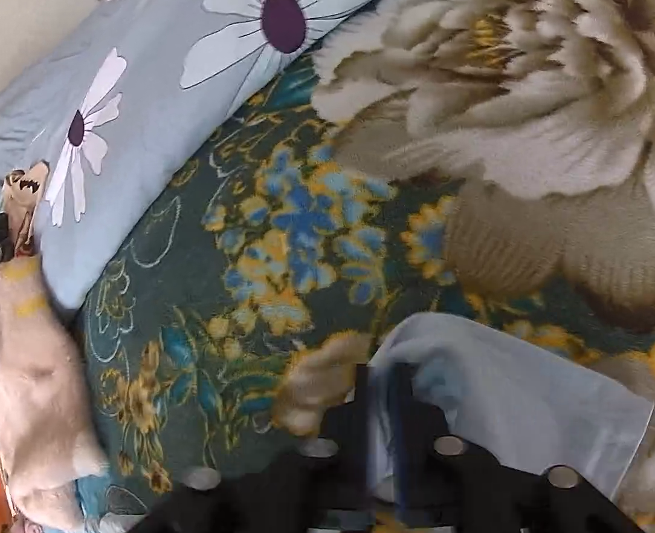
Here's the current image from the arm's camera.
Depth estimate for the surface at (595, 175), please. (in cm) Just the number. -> 11.6
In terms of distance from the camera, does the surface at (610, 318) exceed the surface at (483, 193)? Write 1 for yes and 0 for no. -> 0
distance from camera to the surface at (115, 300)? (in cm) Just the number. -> 28.2
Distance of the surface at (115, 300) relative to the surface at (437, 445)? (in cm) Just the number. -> 29.3
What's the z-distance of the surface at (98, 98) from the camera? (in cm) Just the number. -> 30.1
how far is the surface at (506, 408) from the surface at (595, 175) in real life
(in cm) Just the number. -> 9.8
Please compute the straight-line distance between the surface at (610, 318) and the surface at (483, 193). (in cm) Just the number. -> 7.2
